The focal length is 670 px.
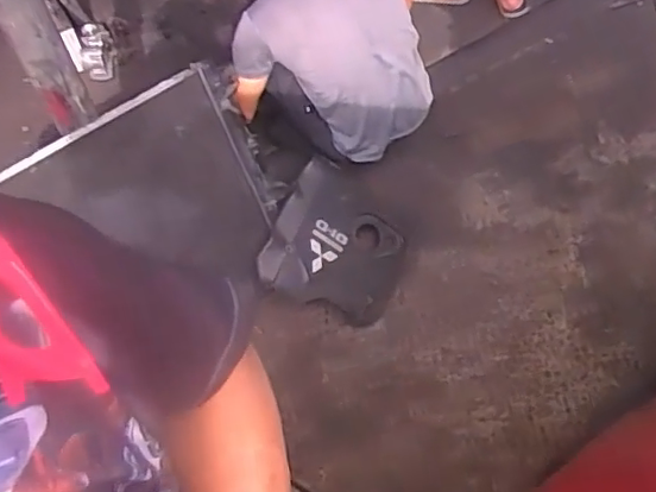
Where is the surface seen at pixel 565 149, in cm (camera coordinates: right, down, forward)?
(75.6, -30.9, 215.0)

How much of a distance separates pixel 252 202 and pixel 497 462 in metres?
0.857

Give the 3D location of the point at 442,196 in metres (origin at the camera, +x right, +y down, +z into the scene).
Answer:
(0.331, -0.142, 1.944)

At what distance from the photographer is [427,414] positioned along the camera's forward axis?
5.589 ft

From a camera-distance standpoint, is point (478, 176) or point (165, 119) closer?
point (165, 119)

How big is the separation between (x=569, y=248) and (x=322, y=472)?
38.33 inches

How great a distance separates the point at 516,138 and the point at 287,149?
2.519ft

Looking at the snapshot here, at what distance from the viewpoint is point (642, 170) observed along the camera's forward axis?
2098 millimetres

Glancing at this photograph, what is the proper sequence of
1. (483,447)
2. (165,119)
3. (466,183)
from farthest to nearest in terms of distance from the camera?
(466,183) > (483,447) > (165,119)

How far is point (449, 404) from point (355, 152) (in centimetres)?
70.5

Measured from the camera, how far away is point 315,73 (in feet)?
5.616

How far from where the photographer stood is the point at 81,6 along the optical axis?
2.181m

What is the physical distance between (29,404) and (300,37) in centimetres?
157.8

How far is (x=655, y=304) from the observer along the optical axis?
6.121 feet

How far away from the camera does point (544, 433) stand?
5.446 ft

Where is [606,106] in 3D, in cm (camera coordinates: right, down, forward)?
(92.3, -46.2, 223.3)

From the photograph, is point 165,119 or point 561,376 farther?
point 561,376

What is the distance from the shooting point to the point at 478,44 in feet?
7.503

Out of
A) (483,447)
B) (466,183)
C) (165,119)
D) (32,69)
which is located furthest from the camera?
(466,183)

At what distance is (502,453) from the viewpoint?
163.4cm

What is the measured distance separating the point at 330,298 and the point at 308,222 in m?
0.205

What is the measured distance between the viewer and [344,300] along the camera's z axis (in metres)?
1.729

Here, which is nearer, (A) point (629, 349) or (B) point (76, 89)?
(B) point (76, 89)
